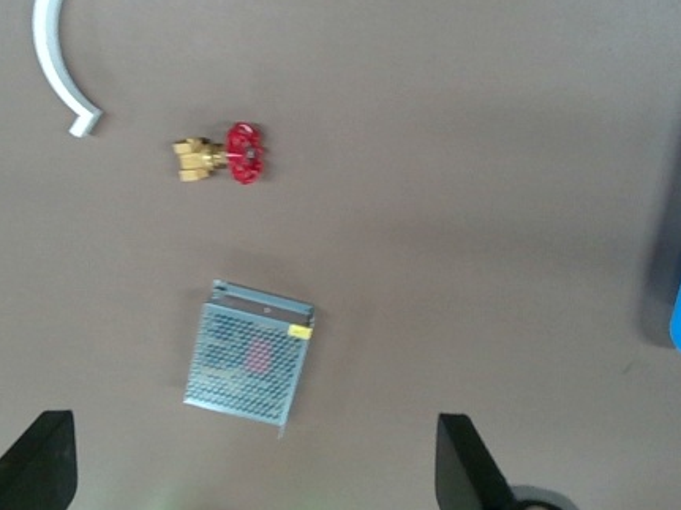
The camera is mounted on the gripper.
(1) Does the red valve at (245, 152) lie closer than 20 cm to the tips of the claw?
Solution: No
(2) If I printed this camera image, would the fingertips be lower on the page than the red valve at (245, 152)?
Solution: Yes
